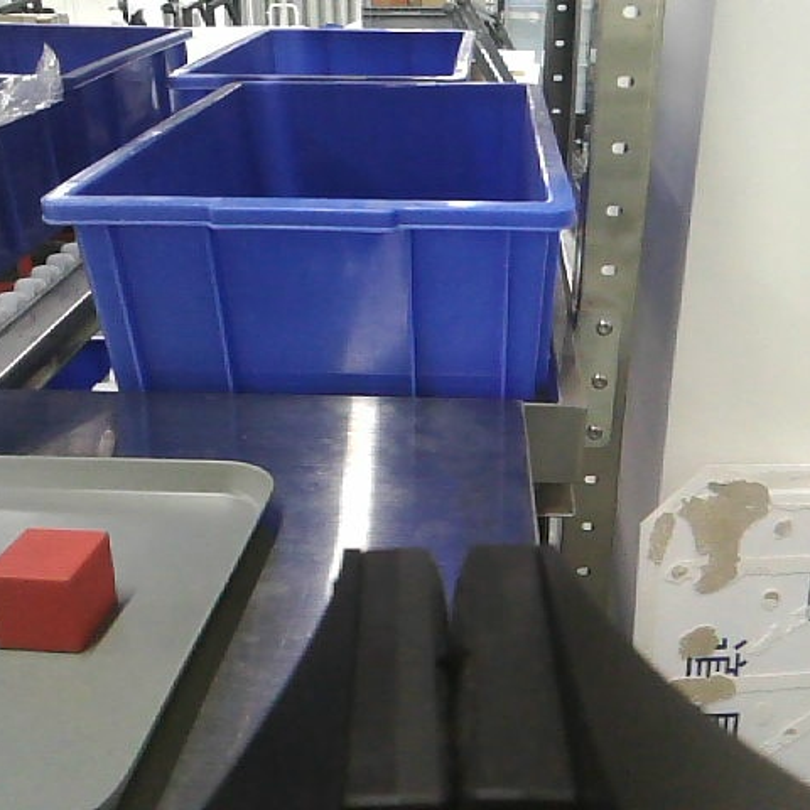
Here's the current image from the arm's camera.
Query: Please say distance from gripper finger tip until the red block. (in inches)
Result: About 10 inches
